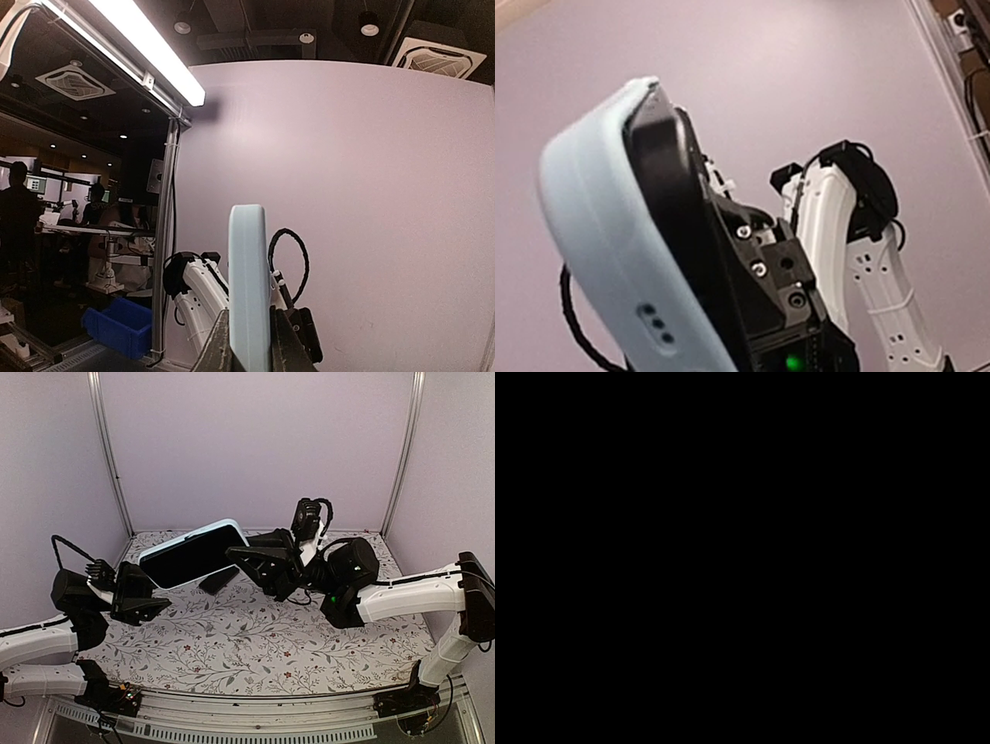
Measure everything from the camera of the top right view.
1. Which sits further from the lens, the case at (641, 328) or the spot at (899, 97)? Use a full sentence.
Between the spot at (899, 97) and the case at (641, 328), the greater distance from the camera belongs to the spot at (899, 97).
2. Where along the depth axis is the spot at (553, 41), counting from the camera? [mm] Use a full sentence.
The spot at (553, 41) lies at roughly 880 mm from the camera.
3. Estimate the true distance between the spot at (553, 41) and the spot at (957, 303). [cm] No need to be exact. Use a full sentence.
The 3D distance between the spot at (553, 41) and the spot at (957, 303) comes to 84 cm.
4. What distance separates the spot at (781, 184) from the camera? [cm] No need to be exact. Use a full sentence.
From the lens, the spot at (781, 184) is about 54 cm away.
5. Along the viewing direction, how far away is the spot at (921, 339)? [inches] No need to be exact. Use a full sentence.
Along the camera's viewing axis, the spot at (921, 339) is 22 in out.
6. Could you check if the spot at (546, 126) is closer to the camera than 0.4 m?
no
